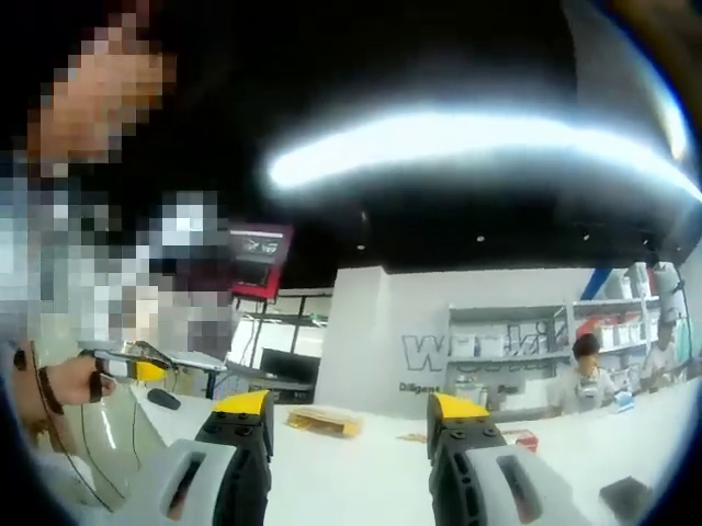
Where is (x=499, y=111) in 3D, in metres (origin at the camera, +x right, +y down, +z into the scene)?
(1.191, -1.398, 1.206)

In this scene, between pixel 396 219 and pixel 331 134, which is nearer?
pixel 331 134

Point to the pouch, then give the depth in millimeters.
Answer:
(411, 436), 640 millimeters

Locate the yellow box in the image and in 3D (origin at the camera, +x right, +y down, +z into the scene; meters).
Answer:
[324, 419], at (-0.088, 0.434, 0.663)

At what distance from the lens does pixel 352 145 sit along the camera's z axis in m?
1.766

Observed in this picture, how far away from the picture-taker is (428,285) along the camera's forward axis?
3.113 meters

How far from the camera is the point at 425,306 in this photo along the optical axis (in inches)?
118.45

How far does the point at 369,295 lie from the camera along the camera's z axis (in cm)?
335.2

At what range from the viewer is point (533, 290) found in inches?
99.14

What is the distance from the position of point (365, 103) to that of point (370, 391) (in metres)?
3.100

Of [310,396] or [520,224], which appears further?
[310,396]

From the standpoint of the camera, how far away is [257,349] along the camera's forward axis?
4438 millimetres

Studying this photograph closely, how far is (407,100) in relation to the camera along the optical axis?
54.19 inches

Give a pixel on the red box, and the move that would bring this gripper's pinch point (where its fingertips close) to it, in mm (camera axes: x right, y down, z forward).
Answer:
[524,439], offset (464, 373, 273)

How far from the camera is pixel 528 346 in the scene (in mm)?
2302

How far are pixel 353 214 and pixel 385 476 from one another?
277.9cm

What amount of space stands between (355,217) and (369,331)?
4.969 feet

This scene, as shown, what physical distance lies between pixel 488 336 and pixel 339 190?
7.543 feet

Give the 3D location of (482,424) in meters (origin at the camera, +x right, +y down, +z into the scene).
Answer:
(0.052, 0.056, 0.071)

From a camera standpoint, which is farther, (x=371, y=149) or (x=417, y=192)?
(x=417, y=192)
